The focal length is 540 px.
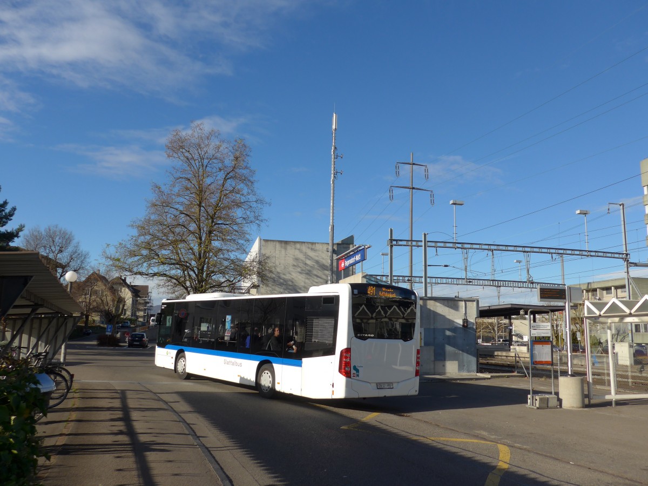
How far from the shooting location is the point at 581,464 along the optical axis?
7895 millimetres

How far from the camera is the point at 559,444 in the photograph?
9.31 meters

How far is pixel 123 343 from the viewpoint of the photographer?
55.9 metres

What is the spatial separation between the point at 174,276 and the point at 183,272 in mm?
690

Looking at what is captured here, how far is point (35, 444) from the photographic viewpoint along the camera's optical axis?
4.39 metres

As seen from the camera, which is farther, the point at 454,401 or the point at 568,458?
the point at 454,401

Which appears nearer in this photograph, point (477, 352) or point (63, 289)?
point (63, 289)

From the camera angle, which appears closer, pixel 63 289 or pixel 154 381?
pixel 63 289

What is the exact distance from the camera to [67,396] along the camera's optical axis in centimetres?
1245

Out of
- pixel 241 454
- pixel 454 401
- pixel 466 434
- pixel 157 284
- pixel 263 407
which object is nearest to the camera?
pixel 241 454

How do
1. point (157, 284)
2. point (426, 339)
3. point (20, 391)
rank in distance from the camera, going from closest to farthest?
point (20, 391)
point (426, 339)
point (157, 284)

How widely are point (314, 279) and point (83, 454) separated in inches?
1661

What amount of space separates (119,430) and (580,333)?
155 ft

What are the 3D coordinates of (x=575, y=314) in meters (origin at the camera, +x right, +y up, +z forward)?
(24.20, -6.87, 51.78)

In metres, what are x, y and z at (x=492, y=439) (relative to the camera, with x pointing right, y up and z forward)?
(3.02, -3.51, 9.65)

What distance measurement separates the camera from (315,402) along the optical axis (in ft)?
46.7

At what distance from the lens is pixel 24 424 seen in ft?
13.9

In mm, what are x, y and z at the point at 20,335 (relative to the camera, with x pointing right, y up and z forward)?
(-6835, -2076, 12148)

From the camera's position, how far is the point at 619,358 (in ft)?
69.8

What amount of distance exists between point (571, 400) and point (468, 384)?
6.63 meters

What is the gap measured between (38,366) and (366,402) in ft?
26.7

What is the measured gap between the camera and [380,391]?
1266 cm

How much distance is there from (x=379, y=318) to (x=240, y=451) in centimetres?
586
